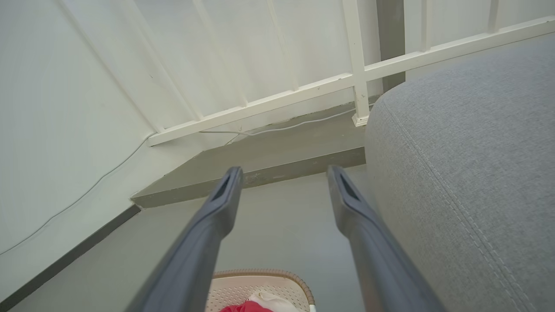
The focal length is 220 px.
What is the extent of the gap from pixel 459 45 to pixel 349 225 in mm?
780

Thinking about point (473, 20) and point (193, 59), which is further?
point (193, 59)

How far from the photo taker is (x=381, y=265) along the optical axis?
61mm

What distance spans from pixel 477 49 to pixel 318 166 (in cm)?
56.8

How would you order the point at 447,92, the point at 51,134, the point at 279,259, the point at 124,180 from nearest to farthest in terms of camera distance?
the point at 447,92 < the point at 279,259 < the point at 51,134 < the point at 124,180

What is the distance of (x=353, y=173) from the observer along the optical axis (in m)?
0.69

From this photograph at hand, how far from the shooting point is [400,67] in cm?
64.2

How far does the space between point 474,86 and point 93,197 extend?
1.17 meters

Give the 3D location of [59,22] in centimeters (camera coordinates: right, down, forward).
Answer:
(-69.3, -42.7, 63.2)

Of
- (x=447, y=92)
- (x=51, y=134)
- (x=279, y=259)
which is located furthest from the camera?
(x=51, y=134)

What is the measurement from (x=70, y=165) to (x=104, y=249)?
35.5 cm

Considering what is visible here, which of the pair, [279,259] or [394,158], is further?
[279,259]

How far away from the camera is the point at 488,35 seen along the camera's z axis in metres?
0.56

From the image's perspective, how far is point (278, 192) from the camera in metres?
0.74

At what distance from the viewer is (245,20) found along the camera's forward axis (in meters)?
0.81

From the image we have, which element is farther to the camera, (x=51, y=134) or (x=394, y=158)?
(x=51, y=134)

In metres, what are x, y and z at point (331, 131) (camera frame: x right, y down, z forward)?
(0.203, -0.090, 0.793)

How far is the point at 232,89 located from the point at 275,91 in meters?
0.20

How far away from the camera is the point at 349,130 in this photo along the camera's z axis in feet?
2.48

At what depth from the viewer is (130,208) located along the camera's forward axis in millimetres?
934

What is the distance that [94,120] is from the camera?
764 mm

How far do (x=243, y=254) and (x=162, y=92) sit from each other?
717 millimetres

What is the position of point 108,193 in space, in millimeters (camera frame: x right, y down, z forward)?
(-695, 154, 862)
